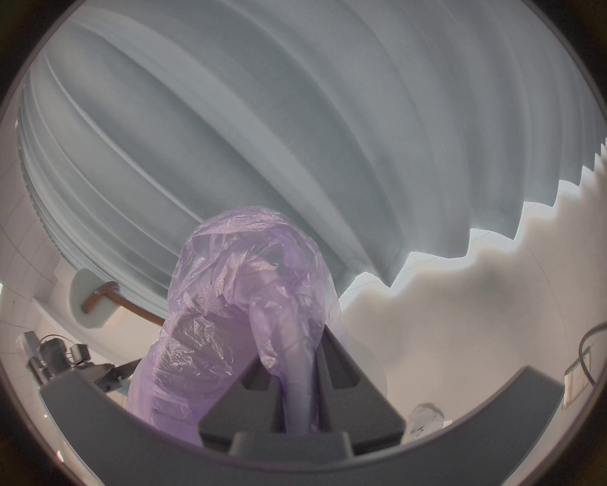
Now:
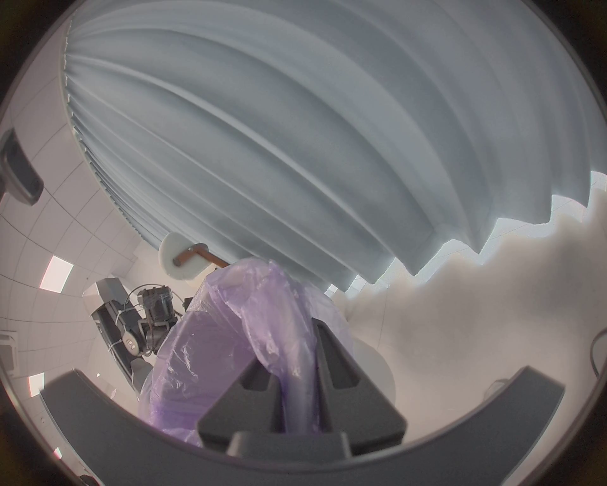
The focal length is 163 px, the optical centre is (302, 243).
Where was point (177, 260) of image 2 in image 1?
[84, 306]
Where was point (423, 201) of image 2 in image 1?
[331, 242]
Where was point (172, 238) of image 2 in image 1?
[81, 276]
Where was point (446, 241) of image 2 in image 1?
[359, 273]
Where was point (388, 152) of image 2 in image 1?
[291, 197]
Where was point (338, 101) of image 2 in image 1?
[237, 140]
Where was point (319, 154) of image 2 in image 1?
[214, 199]
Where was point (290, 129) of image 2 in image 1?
[184, 170]
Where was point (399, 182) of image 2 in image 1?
[305, 225]
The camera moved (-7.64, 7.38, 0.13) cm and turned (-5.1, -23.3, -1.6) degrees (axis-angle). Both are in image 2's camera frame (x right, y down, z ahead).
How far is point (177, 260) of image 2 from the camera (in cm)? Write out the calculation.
Same point in image 1: (84, 306)
Lens distortion: too large to triangulate
Depth ~ 39.8 cm
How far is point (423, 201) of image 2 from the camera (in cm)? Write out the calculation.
Same point in image 1: (331, 242)
Lens distortion: too large to triangulate
Depth ~ 35.8 cm
